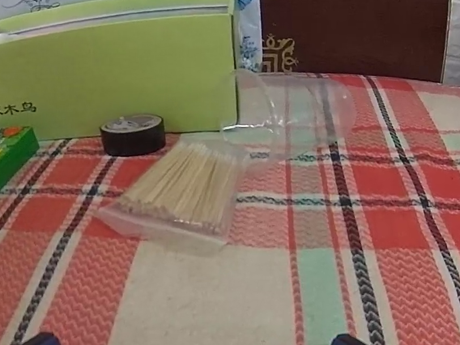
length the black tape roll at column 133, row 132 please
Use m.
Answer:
0.045
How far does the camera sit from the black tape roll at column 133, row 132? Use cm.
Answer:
28.0
